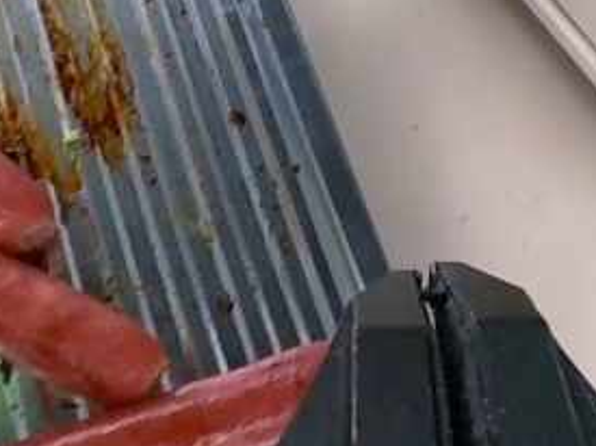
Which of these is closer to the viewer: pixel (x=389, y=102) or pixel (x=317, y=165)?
pixel (x=317, y=165)
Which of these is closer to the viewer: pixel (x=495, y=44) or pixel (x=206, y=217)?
pixel (x=206, y=217)
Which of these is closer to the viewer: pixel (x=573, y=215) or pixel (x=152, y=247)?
pixel (x=152, y=247)
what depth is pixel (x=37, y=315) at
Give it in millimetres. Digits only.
190
